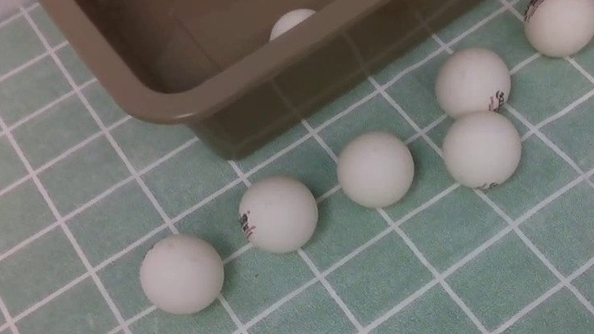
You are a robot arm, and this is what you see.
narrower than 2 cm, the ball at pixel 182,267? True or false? False
